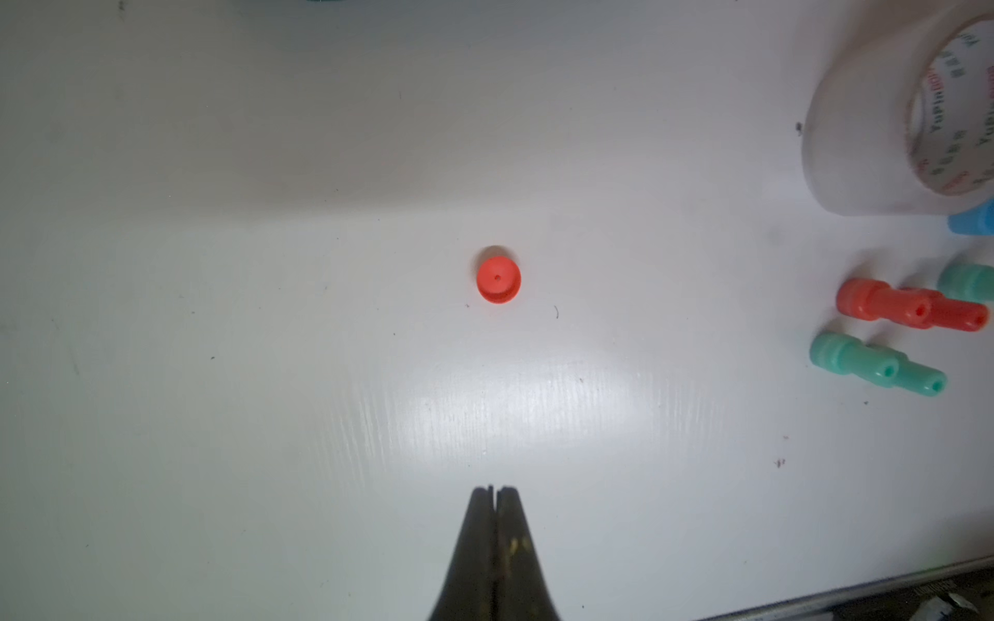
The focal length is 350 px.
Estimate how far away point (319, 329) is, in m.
0.202
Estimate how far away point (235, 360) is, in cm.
20.0
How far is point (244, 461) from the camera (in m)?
0.213
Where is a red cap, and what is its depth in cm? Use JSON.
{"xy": [498, 277], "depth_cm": 20.7}
